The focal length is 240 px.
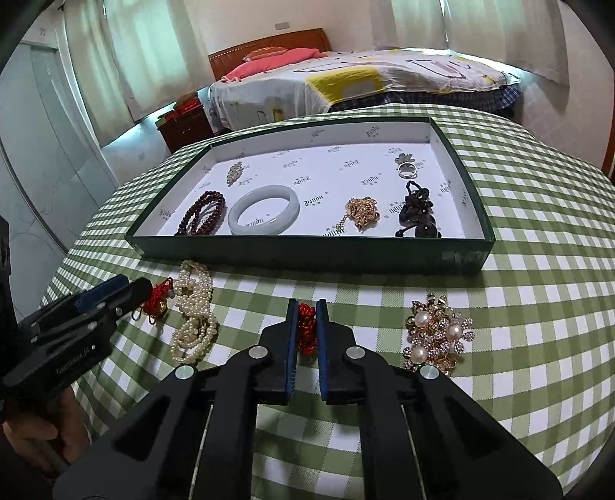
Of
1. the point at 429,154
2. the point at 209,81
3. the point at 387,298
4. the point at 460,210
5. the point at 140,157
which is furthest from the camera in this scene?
the point at 140,157

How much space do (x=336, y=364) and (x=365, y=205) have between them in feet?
0.46

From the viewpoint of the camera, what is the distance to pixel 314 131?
11.42 inches

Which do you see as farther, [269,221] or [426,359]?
[269,221]

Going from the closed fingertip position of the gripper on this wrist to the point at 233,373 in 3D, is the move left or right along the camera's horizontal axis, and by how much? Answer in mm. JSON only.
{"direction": "left", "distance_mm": 23}

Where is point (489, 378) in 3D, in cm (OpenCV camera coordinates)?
(10.0, 7.2, 8.6)

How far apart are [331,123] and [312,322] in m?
0.26

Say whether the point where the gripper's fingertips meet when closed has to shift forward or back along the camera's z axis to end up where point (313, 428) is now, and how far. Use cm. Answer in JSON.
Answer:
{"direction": "back", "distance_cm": 3.3}

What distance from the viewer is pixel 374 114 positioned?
410mm

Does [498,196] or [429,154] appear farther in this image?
[429,154]

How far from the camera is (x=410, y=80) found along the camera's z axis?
544 millimetres

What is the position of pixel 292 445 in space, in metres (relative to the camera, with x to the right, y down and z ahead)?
(-0.008, 0.102, 0.091)

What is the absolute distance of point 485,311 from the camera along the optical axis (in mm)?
113

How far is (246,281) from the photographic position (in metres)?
0.17

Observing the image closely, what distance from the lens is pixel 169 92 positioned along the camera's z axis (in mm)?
1647

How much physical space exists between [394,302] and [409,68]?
2.689 feet

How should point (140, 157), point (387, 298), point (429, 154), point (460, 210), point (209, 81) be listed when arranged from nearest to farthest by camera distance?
1. point (387, 298)
2. point (460, 210)
3. point (429, 154)
4. point (209, 81)
5. point (140, 157)

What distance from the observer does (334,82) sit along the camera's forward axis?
483 mm

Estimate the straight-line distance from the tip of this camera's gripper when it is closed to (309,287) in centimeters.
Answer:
3.0

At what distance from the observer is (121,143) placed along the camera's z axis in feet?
5.63

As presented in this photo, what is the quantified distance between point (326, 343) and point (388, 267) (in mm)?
80

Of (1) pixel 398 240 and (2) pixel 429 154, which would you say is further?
(2) pixel 429 154

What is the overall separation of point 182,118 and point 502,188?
226.9 centimetres

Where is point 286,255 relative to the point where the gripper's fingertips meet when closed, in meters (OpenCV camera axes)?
(-0.015, -0.031, 0.028)

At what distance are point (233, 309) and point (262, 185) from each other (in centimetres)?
15.4

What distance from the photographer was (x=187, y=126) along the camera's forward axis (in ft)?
5.68

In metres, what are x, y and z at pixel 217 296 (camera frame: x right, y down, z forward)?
(-0.069, 0.037, 0.169)
